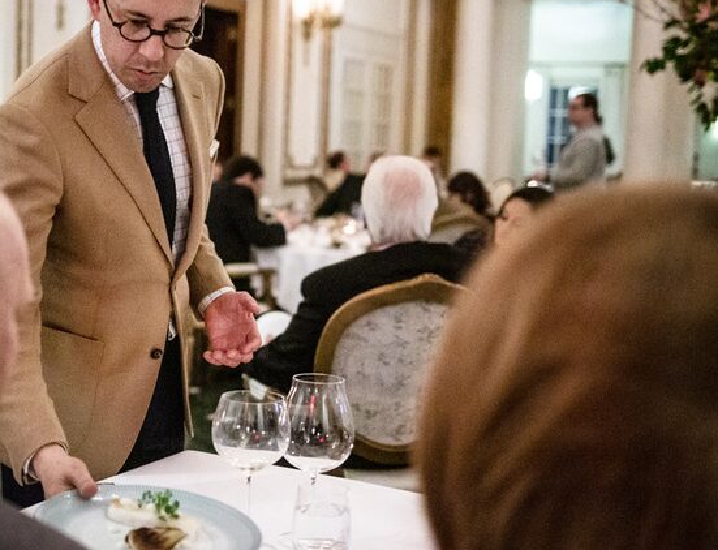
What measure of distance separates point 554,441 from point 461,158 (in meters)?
10.5

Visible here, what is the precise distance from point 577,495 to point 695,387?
9cm

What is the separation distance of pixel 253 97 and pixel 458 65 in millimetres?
2773

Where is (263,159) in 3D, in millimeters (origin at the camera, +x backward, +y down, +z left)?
(-9168, -930, 767)

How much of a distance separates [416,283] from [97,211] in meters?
1.05

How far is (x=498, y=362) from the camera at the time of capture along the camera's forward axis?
69cm

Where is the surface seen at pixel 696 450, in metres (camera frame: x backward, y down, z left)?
(-0.67, 0.10, -0.19)

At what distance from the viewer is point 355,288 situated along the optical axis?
9.47 ft

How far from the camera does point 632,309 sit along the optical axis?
0.66m

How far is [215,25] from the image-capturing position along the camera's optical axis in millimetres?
8618

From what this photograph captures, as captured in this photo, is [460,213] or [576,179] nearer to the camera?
[460,213]

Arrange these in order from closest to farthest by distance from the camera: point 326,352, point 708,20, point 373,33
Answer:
point 326,352
point 708,20
point 373,33

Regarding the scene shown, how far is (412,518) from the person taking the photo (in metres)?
1.71

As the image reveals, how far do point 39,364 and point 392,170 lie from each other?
152 cm

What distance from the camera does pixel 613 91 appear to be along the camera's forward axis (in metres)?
15.1

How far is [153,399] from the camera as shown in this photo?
2.16m

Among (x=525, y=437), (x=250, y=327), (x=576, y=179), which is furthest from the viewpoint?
(x=576, y=179)

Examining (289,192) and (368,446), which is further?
(289,192)

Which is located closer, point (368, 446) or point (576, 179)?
point (368, 446)

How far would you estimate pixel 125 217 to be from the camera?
196 cm

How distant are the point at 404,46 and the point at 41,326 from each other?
9.66 meters

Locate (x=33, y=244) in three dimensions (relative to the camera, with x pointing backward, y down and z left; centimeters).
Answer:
(-183, -5, 53)

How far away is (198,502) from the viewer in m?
1.53
